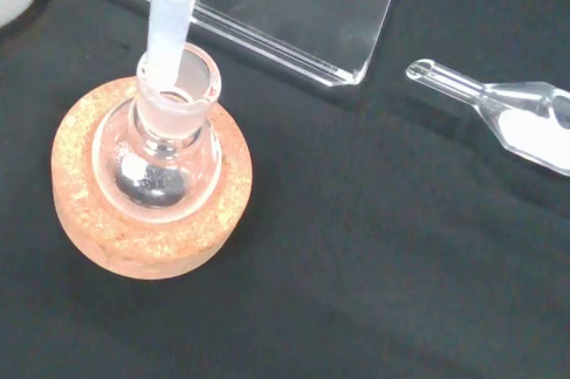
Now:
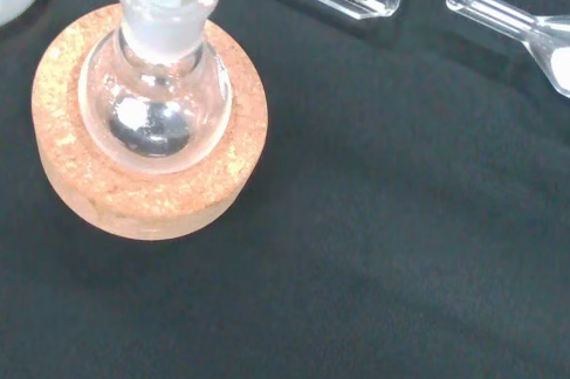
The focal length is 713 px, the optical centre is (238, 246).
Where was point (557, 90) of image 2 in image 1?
[504, 147]
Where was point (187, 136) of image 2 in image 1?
[184, 190]
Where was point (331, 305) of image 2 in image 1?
[308, 336]
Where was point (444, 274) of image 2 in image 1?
[406, 308]
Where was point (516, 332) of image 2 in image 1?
[470, 359]
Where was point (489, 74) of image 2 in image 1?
[445, 133]
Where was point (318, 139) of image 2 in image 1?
[296, 191]
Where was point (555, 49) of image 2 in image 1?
[501, 112]
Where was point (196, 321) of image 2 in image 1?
[190, 350]
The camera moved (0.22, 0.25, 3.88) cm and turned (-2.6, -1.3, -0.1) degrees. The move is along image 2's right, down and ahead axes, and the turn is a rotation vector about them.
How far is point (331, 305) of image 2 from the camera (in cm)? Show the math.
Match in image 1: (308, 336)
Lens distortion: small
With the camera's turn undone = (308, 336) rotated by (2.6, 1.3, 0.1) degrees = (324, 304)
Parallax in x = 324 - 331 = -7 px, too small to triangulate
Depth ≈ 26.6 cm
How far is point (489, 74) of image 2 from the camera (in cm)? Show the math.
Match in image 1: (445, 133)
Lens distortion: small
With the camera's turn undone = (445, 133) rotated by (2.6, 1.3, 0.1) degrees = (465, 99)
Parallax in y = 99 - 74 = 25 px
Pixels from centre = 99 - 246 = -147 px
Depth = (focal length · move down - pixels from centre · move ahead) / parallax = (713 · 0.25 - (-147) · 3.88) / 25 = (178.25 - (-570.36)) / 25 = 748.61 / 25 = 29.9 cm
